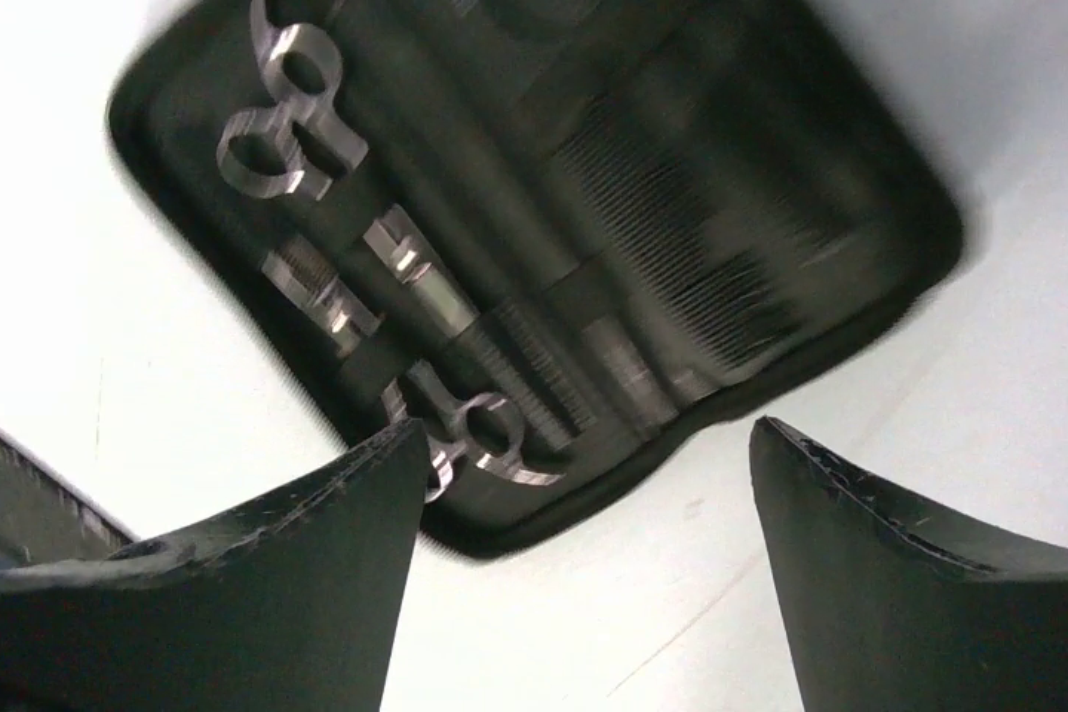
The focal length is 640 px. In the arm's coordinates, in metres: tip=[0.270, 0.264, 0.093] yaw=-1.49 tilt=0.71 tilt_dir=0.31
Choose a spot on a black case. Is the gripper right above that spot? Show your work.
Black case: at (644, 159)
Going straight down, the gripper lands at: (629, 370)
Error right in the image ≈ 0.006 m
Error up in the image ≈ 0.067 m
Image right, in the arm's axes = (cos(yaw), sin(yaw)) = (cos(-1.49), sin(-1.49)) = (0.081, -0.997)
Image up, in the arm's axes = (-sin(yaw), cos(yaw)) = (0.997, 0.081)
Move = error right * image right + error up * image up = 0.006 * (0.081, -0.997) + 0.067 * (0.997, 0.081) = (0.067, -0.001) m
Target = tip + move = (0.270, 0.264) + (0.067, -0.001) = (0.337, 0.263) m
Distance to move = sqrt(0.067^2 + (-0.001)^2) = 0.067 m
Lined up (within 0.02 m)? 0.067 >= 0.02, so no
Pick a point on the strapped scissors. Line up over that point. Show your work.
Strapped scissors: at (304, 107)
Going straight down, the gripper lands at: (629, 370)
Error right in the image ≈ -0.110 m
Error up in the image ≈ 0.087 m
Image right, in the arm's axes = (cos(yaw), sin(yaw)) = (cos(-1.49), sin(-1.49)) = (0.081, -0.997)
Image up, in the arm's axes = (-sin(yaw), cos(yaw)) = (0.997, 0.081)
Move = error right * image right + error up * image up = -0.110 * (0.081, -0.997) + 0.087 * (0.997, 0.081) = (0.078, 0.117) m
Target = tip + move = (0.270, 0.264) + (0.078, 0.117) = (0.348, 0.381) m
Distance to move = sqrt(0.078^2 + 0.117^2) = 0.141 m
Lined up before the move (within 0.02 m)? 0.141 >= 0.02, so no
